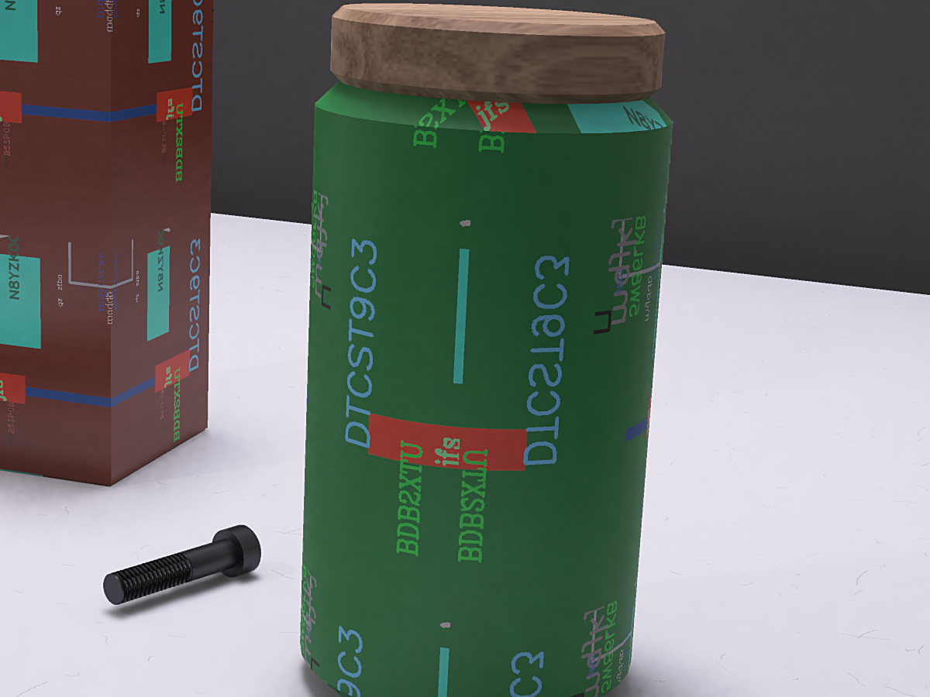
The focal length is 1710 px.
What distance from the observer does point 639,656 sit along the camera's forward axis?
398 millimetres

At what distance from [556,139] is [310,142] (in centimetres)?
68.6

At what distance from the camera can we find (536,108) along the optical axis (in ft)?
1.06

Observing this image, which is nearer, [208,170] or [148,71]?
[148,71]

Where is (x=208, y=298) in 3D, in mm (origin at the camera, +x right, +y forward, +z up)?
(-82, 546, 16)

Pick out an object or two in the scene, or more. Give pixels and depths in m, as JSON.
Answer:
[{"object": "bolt", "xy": [187, 565], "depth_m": 0.419}]

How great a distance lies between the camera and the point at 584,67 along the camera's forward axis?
32.4 centimetres

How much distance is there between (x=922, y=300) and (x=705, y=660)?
46.4cm

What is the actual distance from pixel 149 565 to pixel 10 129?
0.14 metres

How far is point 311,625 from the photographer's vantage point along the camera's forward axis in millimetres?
367

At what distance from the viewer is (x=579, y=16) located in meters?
0.35

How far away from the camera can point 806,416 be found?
0.61 meters

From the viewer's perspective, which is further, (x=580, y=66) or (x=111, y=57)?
(x=111, y=57)

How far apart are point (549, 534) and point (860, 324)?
453mm

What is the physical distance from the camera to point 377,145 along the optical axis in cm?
32.8

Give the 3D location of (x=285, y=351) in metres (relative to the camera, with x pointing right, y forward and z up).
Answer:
(-0.070, 0.664, -0.001)

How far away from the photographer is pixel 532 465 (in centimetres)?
33.7
